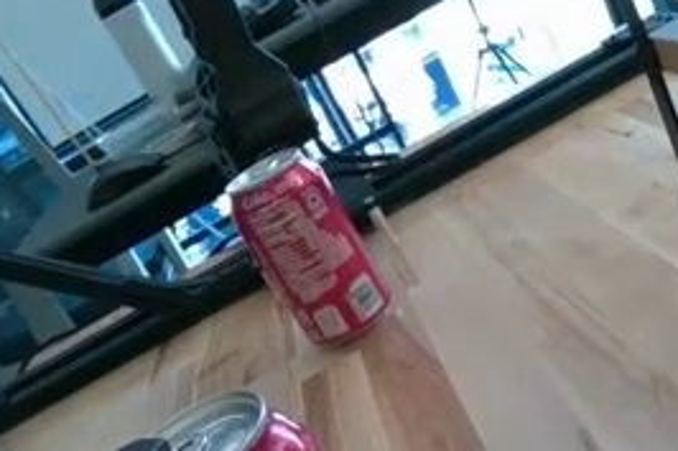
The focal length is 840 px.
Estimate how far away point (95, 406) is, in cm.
71.2
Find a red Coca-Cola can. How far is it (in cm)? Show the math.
Position in the image: (299, 235)
Endpoints: (261, 163), (356, 338)
Apparent size = √((356 - 261)² + (338 - 163)²) = 199 px
Real size ≈ 12.7 cm
Depth = focal length · real size / apparent size = 840 · 12.7 / 199 = 53.6 cm
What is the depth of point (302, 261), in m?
0.526
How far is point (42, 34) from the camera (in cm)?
315.1
